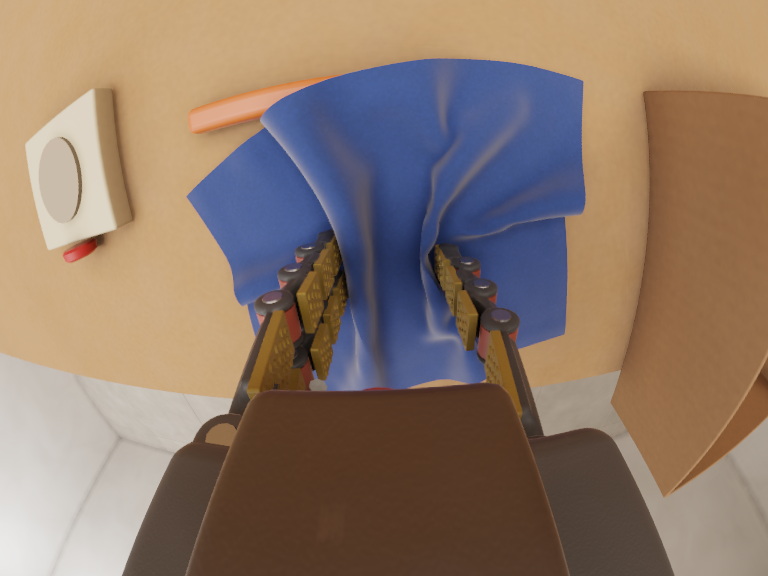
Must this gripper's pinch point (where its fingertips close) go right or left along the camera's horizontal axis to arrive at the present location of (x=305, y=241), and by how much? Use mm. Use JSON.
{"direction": "left", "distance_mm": 51}

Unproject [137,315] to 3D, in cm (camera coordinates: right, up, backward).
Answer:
(-21.7, -2.4, -21.2)

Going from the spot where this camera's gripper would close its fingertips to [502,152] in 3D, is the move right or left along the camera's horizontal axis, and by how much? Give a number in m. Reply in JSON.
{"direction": "right", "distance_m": 0.063}

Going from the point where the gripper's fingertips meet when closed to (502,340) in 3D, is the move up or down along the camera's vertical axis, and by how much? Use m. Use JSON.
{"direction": "down", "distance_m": 0.025}

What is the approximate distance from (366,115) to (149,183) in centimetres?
15.5

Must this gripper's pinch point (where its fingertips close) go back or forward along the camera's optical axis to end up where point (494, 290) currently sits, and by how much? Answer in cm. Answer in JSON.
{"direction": "back", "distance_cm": 4.2}

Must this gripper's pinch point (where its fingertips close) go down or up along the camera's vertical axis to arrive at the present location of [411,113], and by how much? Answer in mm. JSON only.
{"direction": "up", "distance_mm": 79}

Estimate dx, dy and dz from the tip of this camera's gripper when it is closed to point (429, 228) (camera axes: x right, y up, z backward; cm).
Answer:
(2.1, 2.5, 0.6)

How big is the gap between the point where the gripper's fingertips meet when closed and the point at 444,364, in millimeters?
91

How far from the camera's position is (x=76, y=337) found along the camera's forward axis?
231 millimetres

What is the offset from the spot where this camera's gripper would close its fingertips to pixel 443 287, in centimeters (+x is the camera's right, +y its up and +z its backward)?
(2.9, -0.7, 0.3)

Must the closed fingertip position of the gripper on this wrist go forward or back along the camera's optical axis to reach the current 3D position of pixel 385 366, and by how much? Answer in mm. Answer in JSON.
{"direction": "forward", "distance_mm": 53}

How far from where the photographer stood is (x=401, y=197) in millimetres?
169

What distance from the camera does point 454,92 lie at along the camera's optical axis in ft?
0.454

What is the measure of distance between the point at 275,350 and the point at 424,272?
0.349ft

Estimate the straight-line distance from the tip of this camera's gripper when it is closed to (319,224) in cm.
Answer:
5.2

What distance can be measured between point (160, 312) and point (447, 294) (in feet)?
0.737

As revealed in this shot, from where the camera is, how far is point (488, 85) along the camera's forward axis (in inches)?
5.38

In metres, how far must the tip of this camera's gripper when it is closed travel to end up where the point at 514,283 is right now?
0.087

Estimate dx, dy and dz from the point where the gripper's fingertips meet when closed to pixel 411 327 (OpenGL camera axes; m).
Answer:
(0.015, -0.034, -0.041)
